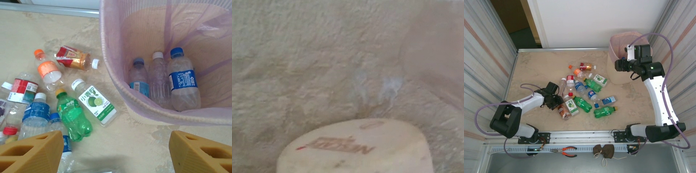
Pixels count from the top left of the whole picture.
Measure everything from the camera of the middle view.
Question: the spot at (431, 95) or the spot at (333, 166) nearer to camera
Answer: The spot at (333, 166).

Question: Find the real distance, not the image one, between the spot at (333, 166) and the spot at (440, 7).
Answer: ~43 millimeters.

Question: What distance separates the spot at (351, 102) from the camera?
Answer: ~81 millimeters.

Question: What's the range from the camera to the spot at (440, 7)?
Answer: ~74 millimeters.

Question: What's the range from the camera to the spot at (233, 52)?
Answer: ~71 millimeters.

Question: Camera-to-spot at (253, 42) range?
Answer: ~72 millimeters.

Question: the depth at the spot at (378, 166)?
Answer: ~59 millimeters.

